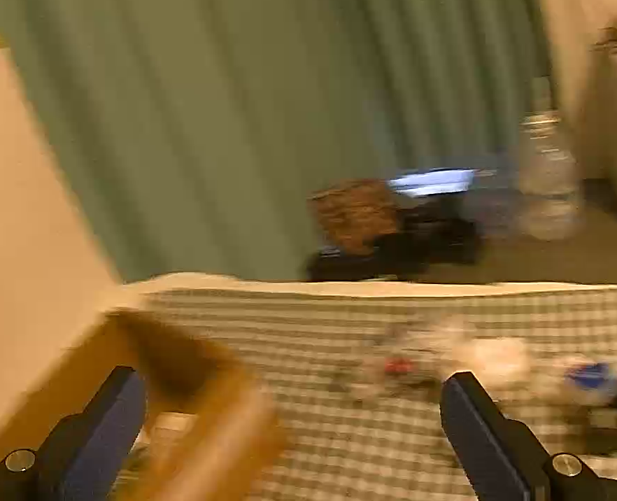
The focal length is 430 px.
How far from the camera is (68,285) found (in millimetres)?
670

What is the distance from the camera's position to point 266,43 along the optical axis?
127.8 cm

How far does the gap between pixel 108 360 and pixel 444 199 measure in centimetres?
152.6

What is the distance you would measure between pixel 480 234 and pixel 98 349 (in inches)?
54.47

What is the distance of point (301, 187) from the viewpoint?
147.8cm

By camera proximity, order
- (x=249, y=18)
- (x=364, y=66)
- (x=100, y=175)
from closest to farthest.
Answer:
1. (x=100, y=175)
2. (x=249, y=18)
3. (x=364, y=66)

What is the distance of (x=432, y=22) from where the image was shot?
160.9 centimetres

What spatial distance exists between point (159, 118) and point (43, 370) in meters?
0.597

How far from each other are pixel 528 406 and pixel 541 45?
65.40 inches

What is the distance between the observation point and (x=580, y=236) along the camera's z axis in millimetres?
1328

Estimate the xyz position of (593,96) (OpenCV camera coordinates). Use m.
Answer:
(1.176, -0.634, 1.408)

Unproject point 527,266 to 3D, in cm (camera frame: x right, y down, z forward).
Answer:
(73.5, 5.2, 131.7)

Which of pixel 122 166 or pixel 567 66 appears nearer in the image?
pixel 122 166

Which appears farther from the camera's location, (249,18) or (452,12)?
(452,12)

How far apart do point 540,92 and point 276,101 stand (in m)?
1.125

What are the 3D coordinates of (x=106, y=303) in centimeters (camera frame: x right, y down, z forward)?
(-36.9, 9.7, 72.4)

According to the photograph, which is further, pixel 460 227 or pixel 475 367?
pixel 460 227

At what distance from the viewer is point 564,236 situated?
1.347 meters

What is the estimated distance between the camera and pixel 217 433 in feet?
1.042

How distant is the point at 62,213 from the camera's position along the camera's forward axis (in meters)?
0.659

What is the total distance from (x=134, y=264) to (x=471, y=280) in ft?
3.373

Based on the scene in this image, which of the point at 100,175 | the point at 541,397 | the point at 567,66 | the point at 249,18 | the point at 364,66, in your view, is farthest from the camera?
the point at 364,66

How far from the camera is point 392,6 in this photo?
1.640 metres
